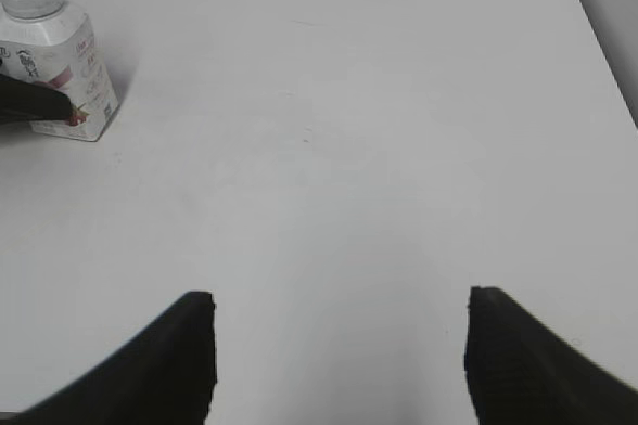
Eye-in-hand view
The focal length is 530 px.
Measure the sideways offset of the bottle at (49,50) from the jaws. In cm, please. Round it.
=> 21 cm to the left
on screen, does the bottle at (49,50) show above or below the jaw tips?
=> Above
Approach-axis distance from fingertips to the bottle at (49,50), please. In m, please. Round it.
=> Approximately 0.32 m
